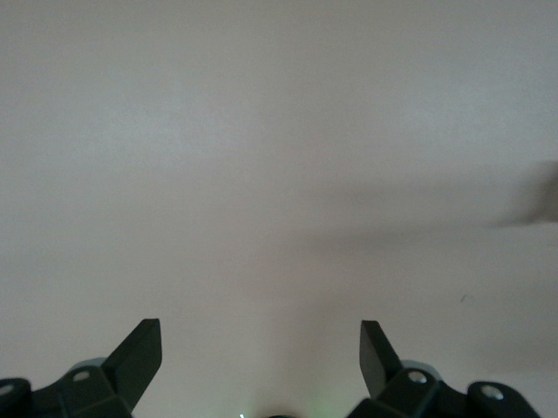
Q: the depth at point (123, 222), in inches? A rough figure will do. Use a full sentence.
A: The range from the camera to point (123, 222) is 25 in.
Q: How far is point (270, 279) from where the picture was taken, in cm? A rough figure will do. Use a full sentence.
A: The estimated depth of point (270, 279) from the camera is 66 cm.
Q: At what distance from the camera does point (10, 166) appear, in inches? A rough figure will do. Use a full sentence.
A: From the viewpoint of this photo, point (10, 166) is 24 in away.
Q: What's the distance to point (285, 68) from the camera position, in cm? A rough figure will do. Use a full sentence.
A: Looking through the camera, point (285, 68) is about 59 cm away.
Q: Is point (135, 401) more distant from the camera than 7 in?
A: Nope.
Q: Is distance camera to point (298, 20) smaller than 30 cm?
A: Nope.
